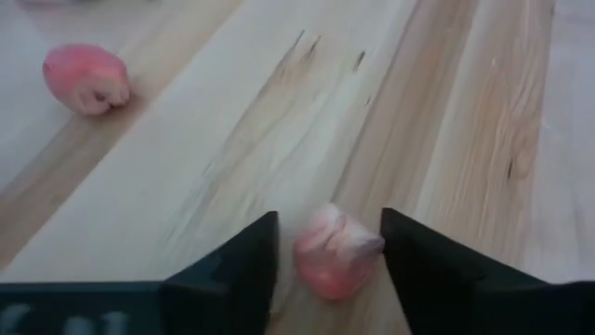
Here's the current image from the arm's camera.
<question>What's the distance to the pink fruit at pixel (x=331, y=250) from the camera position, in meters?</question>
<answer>0.093 m.</answer>
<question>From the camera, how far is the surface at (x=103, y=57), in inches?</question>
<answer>5.2 in.</answer>
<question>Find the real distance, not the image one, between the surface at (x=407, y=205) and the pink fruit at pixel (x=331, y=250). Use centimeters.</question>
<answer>4.9 cm.</answer>
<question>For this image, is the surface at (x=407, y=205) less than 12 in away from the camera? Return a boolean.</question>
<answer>True</answer>
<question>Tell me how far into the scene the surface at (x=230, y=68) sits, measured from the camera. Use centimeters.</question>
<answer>15.8 cm.</answer>
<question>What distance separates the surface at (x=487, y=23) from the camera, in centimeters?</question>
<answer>17.8 cm.</answer>
